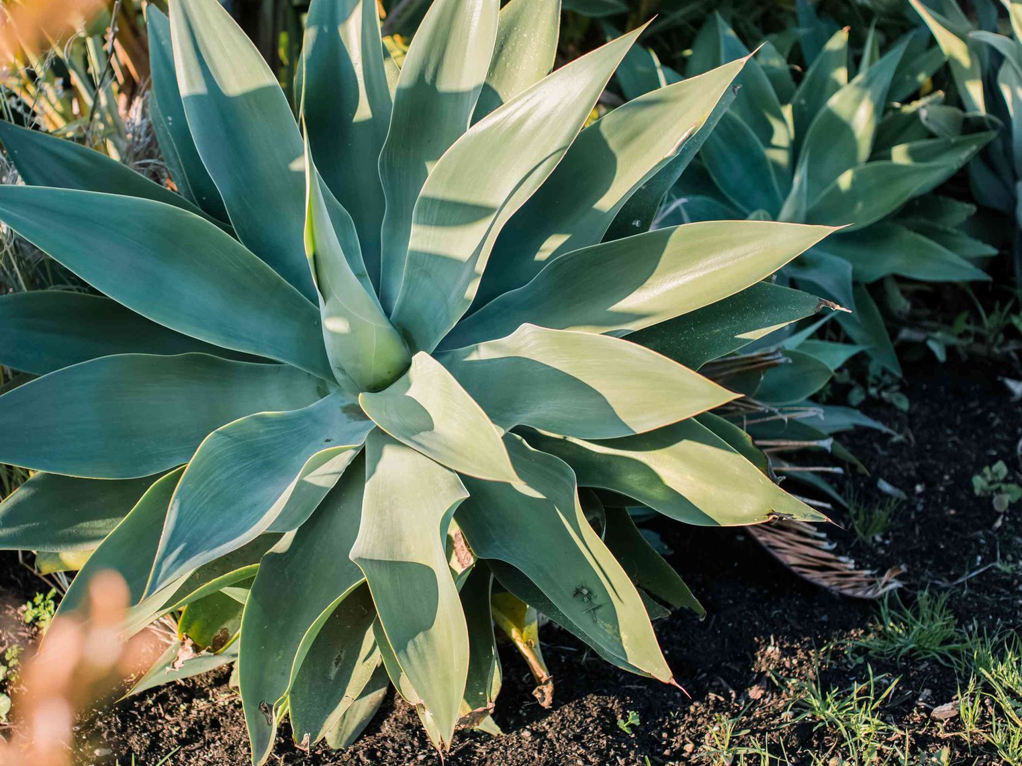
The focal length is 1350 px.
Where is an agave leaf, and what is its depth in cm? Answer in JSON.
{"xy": [119, 412], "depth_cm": 139.0}
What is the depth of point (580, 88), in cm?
133.2
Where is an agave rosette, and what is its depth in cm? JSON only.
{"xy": [834, 167], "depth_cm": 211.1}
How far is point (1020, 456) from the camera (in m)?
2.000
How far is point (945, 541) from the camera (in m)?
1.869
